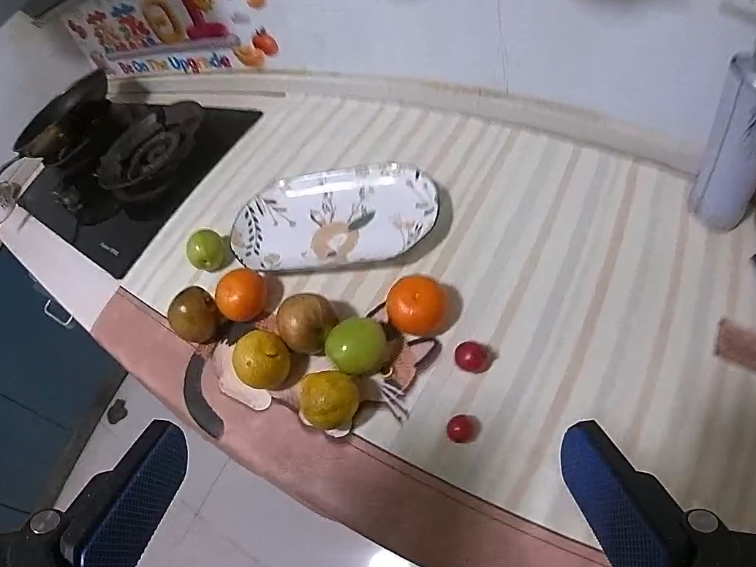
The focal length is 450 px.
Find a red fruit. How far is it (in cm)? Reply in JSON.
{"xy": [471, 357], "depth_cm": 42.3}
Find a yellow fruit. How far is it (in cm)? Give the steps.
Position in the image: (330, 397)
Edge pixels: (299, 401), (359, 399)
Span in the image = sqrt((359 - 299)^2 + (401 - 399)^2) = 60 px
Physical span ≈ 5.6 cm
Distance = focal length * physical span / span in the image = 450 * 5.6 / 60 = 42.0 cm
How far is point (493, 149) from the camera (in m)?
0.588
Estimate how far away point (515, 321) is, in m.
0.453
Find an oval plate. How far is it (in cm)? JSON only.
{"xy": [346, 215], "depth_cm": 57.6}
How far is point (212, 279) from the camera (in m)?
0.587
